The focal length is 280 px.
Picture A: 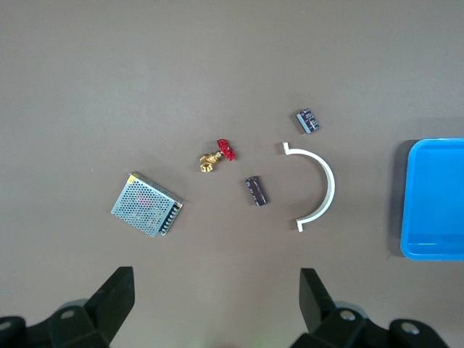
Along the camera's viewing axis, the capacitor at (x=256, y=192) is 611mm out.
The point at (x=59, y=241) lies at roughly 662mm from the camera.
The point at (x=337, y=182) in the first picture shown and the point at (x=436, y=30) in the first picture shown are 359mm apart.
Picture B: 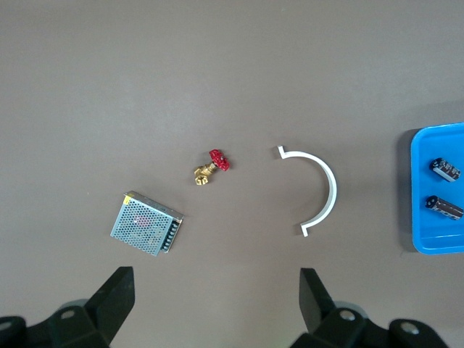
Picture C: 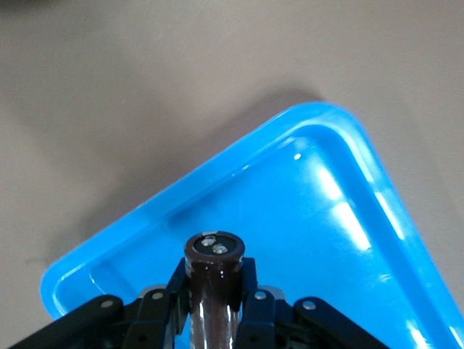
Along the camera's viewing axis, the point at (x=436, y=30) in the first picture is 561mm out.
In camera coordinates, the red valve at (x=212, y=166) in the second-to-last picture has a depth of 568mm.
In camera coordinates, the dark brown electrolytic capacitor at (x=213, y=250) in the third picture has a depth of 138mm.
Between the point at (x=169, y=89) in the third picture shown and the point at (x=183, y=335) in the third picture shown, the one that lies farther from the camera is the point at (x=183, y=335) in the third picture shown.
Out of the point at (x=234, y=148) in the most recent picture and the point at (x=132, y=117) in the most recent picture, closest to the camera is the point at (x=234, y=148) in the most recent picture.
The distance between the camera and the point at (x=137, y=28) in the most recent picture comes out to 182mm.
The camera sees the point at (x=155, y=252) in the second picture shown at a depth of 613mm.
